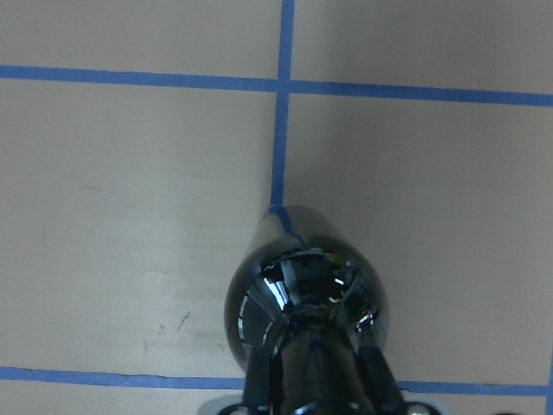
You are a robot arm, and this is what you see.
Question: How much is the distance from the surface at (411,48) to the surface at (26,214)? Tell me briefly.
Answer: Close to 327mm.

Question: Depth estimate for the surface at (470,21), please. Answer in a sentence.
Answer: Its depth is about 352mm.

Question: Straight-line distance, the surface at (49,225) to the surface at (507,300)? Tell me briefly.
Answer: About 375mm apart.

